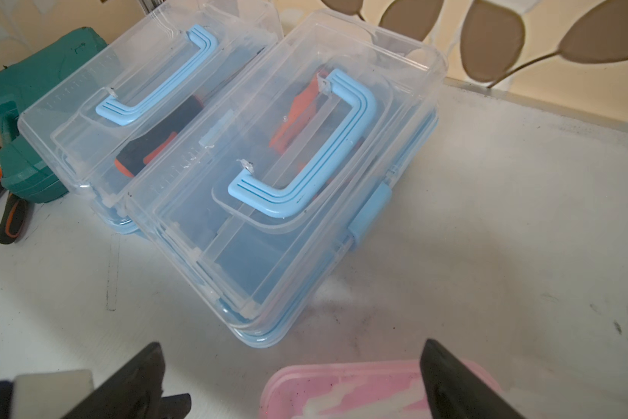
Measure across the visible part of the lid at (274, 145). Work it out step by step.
Actual span ≈ 15.0 cm
Edges: (216, 101), (358, 209)
Apparent span = √((358 - 216)² + (209 - 101)²) = 178 px
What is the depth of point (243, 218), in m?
0.19
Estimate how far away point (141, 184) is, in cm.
20.9
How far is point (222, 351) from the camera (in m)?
0.26
